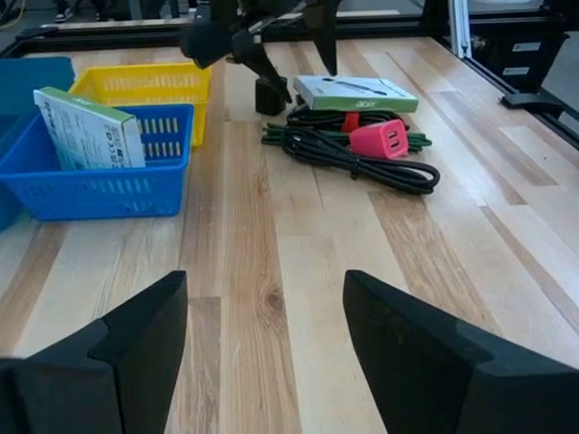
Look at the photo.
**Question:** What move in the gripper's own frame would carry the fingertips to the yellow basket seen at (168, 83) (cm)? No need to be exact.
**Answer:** 9 left, 5 up, 41 forward

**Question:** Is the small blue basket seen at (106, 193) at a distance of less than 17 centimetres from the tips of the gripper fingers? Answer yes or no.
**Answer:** No

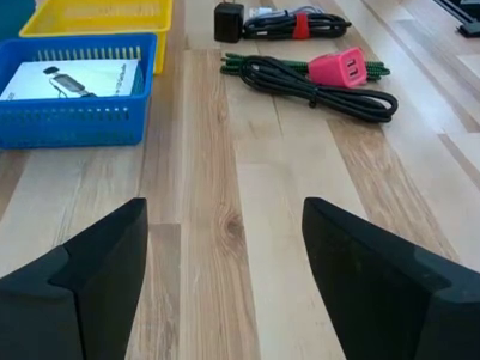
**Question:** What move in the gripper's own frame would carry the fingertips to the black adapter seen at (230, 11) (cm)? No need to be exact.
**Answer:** 3 right, 5 up, 39 forward

